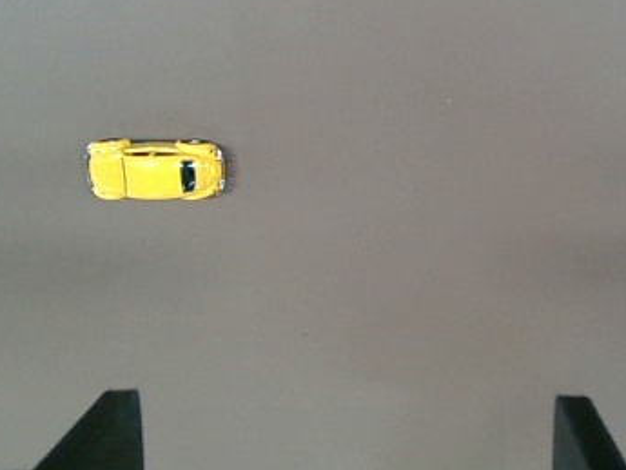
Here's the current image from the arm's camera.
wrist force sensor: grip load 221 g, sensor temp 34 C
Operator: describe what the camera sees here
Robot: A top-down view of a small yellow toy car on a plain grey surface, with two dark gripper fingers at the bottom corners.
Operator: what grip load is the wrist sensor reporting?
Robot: The wrist sensor reports a grip load of 221 g.
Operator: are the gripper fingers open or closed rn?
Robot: open
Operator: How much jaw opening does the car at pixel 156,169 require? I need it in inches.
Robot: 1.8 inches
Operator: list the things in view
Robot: yellow toy car, grey surface, two gripper fingers
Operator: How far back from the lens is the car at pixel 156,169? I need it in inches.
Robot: 21.1 inches
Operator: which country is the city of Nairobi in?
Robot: Nairobi is in Kenya.
